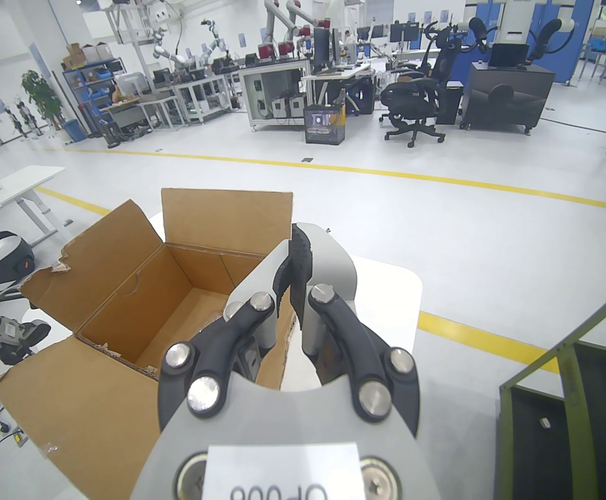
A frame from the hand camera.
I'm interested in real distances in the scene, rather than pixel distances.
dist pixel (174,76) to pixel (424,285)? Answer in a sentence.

distance from pixel (174,76) to pixel (424,285) is roughly 5.38 m

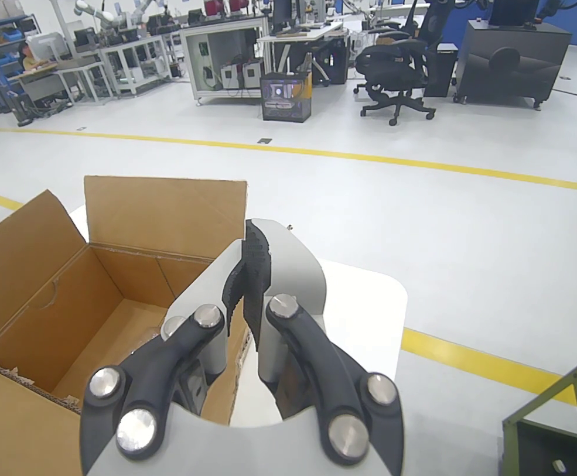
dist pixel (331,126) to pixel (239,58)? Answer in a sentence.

distance from pixel (331,126) to pixel (239,58) is roughly 1.55 m

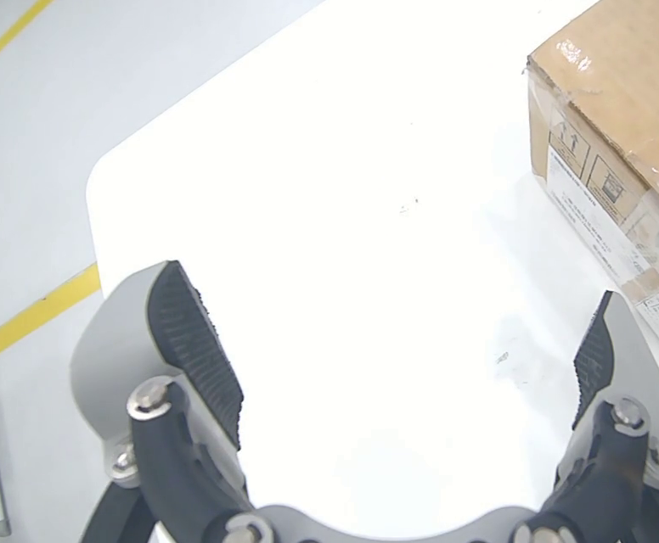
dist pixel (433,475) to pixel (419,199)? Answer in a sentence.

distance from pixel (433,475) to pixel (419,199) is roughly 0.26 m

